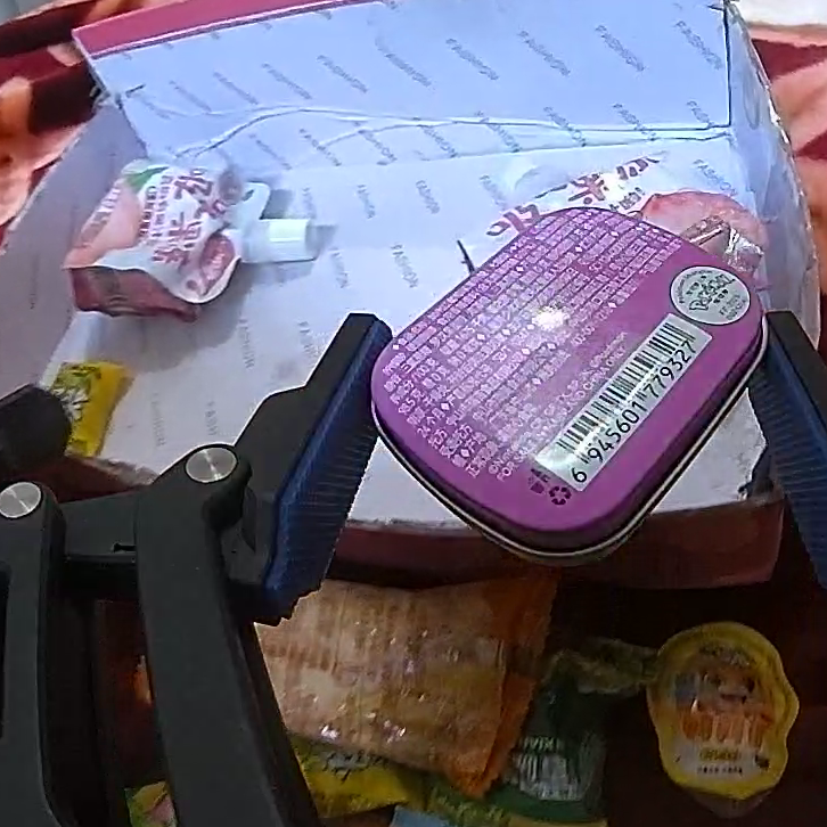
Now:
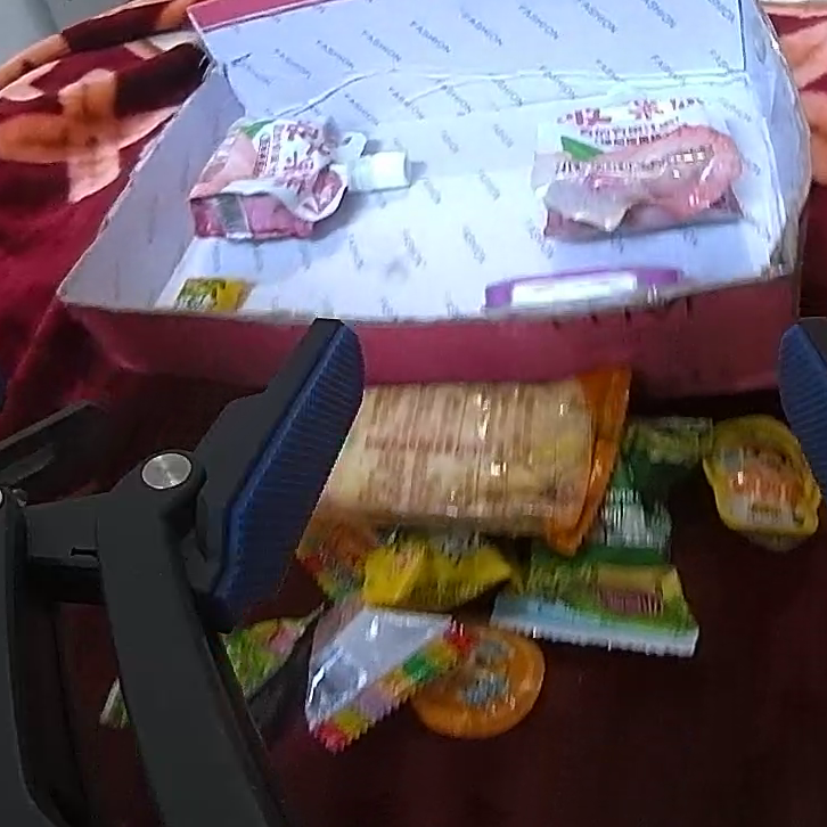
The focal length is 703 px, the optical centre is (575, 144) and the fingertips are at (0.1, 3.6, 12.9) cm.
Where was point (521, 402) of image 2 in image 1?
[412, 620]
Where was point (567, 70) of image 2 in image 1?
[510, 117]
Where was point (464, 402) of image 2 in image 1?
[342, 611]
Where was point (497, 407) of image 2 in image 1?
[382, 623]
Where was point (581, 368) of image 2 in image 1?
[496, 570]
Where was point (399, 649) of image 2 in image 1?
out of view
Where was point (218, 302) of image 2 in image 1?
[92, 398]
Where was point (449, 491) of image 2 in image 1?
[327, 713]
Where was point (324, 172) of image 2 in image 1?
[214, 239]
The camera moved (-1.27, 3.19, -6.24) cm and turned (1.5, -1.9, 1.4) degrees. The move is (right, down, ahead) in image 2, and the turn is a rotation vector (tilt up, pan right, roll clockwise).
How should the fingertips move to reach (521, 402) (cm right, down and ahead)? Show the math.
Match in image 1: (412, 620)
Lens distortion: too large to triangulate
Depth by eye ~ 18.0 cm
Right of the camera ~ -1.5 cm
Down from the camera ~ 7.0 cm
Offset = (right, down, depth) - fingertips = (-1.5, 7.0, 18.0) - (0.1, 3.6, 12.9) = (-1.6, 3.4, 5.1) cm
If I closed now, would that point be between the fingertips? no
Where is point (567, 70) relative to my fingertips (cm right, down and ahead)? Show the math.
Match in image 1: (510, 117)
Lens distortion: small
Corrected for the turn = (510, 117) rotated by (-1.5, 1.9, -1.4) degrees = (533, 137)
Parallax in y = 137 - 70 = 67 px
Pixels from centre = 137 - 144 = -7 px
Depth = (focal length * move down - pixels from centre * move ahead) / parallax = (703 * 3.19 - (-7) * (-6.24)) / 67 = (2242.57 - 43.68) / 67 = 2198.89 / 67 = 32.8 cm
Right of the camera = (x - centre x) * depth / focal length = (567 - 575) * 32.8 / 703 = -0.4 cm
Down from the camera = (y - centre y) * depth / focal length = (70 - 144) * 32.8 / 703 = -3.5 cm
Offset = (right, down, depth) - fingertips = (-0.4, -3.5, 32.8) - (0.1, 3.6, 12.9) = (-0.5, -7.1, 19.9) cm
If I closed now, would that point be between the fingertips? no
